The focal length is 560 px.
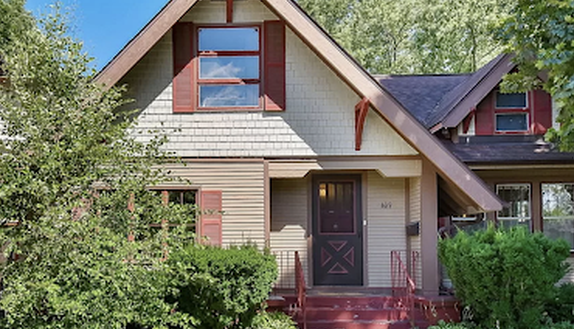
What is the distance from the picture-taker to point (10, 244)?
23.4ft

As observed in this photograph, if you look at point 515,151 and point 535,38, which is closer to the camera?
point 535,38

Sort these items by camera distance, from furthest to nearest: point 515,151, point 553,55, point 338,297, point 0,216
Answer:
1. point 515,151
2. point 338,297
3. point 553,55
4. point 0,216

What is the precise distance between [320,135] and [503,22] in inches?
147

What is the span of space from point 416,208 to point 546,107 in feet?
14.1

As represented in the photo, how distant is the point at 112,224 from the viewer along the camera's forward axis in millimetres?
7695

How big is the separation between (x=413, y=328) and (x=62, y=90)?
711 cm

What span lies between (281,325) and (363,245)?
145 inches

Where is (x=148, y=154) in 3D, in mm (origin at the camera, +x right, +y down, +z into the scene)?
(-2040, -148, 7977)

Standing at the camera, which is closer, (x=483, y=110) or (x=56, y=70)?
(x=56, y=70)

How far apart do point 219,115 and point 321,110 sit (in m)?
2.04

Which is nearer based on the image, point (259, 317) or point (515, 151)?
point (259, 317)

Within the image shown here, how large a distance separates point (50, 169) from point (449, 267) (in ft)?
22.2

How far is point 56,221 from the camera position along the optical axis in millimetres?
7105

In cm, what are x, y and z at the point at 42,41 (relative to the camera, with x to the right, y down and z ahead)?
(-351, -178, 759)

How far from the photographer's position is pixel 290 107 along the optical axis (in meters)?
11.2

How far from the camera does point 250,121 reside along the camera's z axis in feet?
36.4

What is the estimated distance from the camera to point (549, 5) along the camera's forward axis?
9223 mm

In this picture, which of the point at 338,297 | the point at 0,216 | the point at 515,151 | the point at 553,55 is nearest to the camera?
the point at 0,216

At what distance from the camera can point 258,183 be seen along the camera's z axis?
10962mm

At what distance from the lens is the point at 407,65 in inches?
1124

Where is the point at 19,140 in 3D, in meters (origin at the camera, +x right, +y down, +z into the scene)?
(-3.81, -0.34, 7.51)

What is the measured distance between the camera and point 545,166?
1325 centimetres
